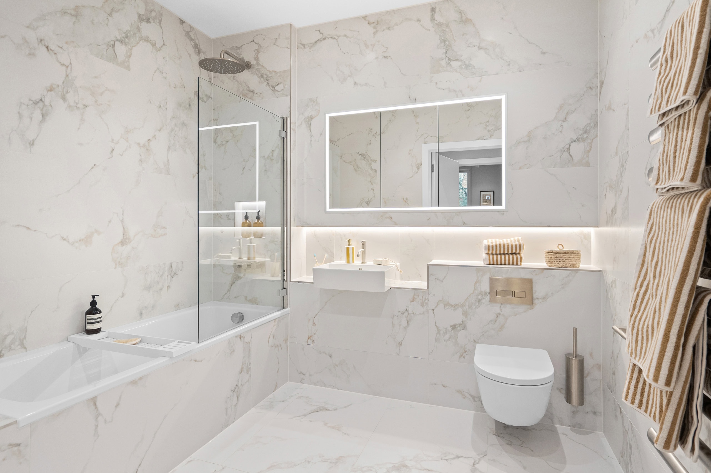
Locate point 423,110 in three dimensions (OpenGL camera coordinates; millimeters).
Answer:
(477, 877, -2523)

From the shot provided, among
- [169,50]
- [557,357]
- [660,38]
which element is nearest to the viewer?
[660,38]

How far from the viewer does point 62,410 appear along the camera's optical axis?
129 centimetres

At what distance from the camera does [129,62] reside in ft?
7.42

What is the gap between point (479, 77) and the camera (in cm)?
238

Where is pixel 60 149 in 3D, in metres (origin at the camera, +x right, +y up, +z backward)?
(-1.55, 0.46, -1.90)

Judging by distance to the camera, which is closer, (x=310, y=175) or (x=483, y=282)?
(x=483, y=282)

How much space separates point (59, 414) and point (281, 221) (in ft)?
5.48

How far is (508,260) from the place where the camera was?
227 cm

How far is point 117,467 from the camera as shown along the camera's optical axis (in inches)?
58.5

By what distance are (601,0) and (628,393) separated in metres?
2.28

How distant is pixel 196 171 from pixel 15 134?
121cm

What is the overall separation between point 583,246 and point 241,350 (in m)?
2.29

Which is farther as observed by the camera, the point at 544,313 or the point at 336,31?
the point at 336,31

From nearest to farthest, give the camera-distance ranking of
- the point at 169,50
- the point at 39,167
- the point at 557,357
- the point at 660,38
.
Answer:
the point at 660,38 < the point at 39,167 < the point at 557,357 < the point at 169,50

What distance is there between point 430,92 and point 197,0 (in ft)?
5.60

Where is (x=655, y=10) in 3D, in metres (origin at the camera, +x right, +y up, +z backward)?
(1.15, 0.87, -1.39)

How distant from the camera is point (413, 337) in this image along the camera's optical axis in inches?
95.6

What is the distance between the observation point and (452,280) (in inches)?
92.0

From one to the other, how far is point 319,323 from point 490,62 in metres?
2.15

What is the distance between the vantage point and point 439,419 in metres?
2.22

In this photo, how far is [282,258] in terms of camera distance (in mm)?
2707
